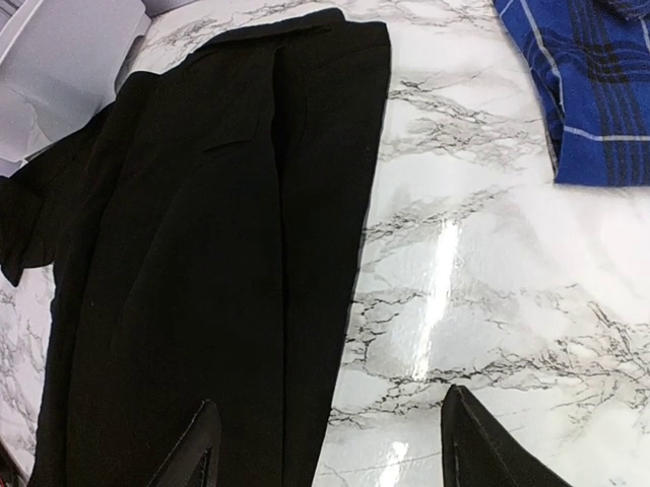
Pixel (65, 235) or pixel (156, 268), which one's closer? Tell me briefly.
Looks like pixel (156, 268).
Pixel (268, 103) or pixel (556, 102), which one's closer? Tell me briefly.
Looks like pixel (556, 102).
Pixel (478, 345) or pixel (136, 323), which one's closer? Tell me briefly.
Looks like pixel (478, 345).
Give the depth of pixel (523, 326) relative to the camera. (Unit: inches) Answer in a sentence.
The depth is 6.7 in.
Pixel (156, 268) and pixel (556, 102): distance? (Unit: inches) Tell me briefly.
Roughly 12.1 in.
